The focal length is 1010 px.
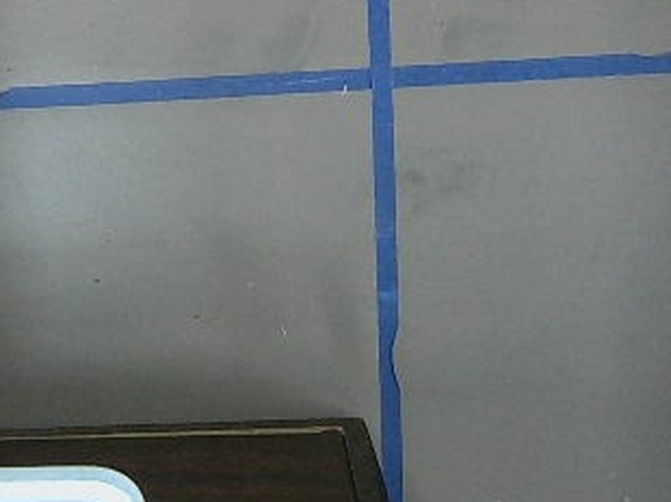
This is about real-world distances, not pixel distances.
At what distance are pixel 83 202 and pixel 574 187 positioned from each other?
225 mm

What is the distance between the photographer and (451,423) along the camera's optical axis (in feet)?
1.601

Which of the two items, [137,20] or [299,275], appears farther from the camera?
[299,275]

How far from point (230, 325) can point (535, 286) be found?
0.466 ft

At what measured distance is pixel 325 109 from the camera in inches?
17.84

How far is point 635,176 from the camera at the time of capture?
0.469 m

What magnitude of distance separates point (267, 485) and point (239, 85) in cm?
17.4

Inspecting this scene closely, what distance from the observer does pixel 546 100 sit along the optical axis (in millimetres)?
459

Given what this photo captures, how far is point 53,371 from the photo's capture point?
0.471 m

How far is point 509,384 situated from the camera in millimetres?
486

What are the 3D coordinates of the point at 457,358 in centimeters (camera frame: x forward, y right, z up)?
(48.1, 5.6, -4.9)

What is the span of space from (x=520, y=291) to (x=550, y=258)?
2.0 cm

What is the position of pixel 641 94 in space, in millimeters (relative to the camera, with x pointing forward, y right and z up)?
(462, 137, 71)

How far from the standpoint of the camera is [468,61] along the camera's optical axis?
1.486ft

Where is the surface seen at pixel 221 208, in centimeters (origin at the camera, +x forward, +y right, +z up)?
(46.0, -5.2, 1.9)

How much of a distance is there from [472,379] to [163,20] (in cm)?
21.9

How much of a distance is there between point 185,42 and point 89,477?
202mm

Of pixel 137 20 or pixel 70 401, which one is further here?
pixel 70 401

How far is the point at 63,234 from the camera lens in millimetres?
458

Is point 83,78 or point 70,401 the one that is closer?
point 83,78

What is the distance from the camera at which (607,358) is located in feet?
1.595
